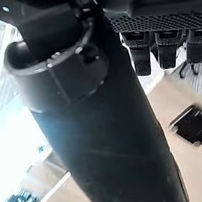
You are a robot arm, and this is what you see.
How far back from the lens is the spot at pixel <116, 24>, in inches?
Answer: 3.0
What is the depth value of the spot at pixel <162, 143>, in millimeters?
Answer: 74
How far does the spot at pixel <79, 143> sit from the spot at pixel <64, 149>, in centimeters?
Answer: 0.5
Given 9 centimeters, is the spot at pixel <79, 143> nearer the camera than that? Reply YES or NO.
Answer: YES.
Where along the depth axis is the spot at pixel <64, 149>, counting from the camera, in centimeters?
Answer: 7.0
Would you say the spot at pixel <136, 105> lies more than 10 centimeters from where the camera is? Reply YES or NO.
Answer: NO.
